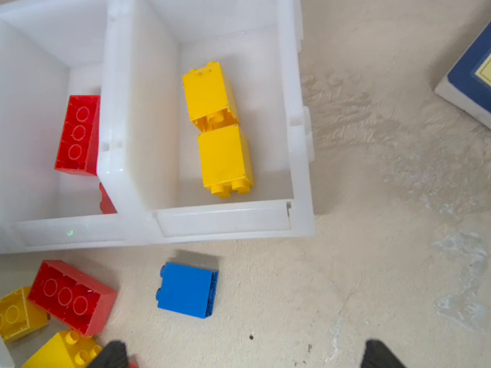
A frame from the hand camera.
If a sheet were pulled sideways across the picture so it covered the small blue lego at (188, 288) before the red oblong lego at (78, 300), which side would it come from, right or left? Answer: Right
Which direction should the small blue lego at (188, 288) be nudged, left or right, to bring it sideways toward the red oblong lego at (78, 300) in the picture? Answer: Left
